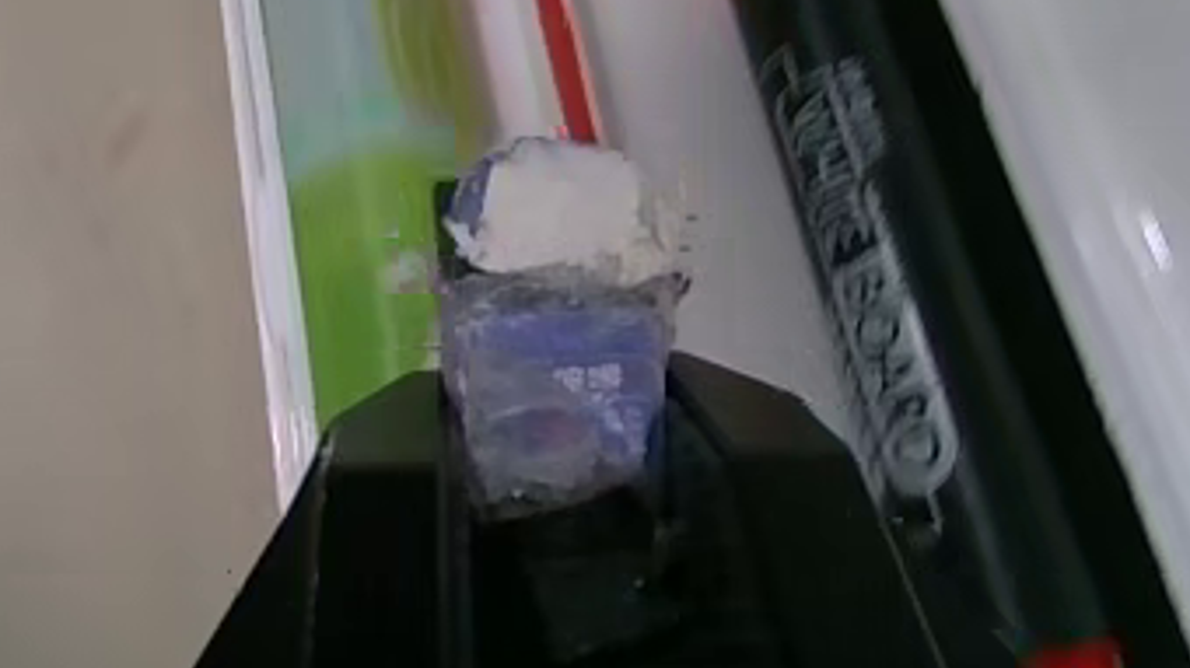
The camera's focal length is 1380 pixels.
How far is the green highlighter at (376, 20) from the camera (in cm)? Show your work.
True size ≈ 2.5 cm
Opposite edges: (264, 36), (454, 10)
Size in pixels = √((454 − 264)² + (36 − 10)²) = 192 px
Distance from the camera = focal length × true size ÷ size in pixels = 1380 × 2.5 ÷ 192 = 18.0 cm
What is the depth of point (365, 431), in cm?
8.4
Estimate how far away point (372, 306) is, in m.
0.151
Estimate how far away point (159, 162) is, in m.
0.184
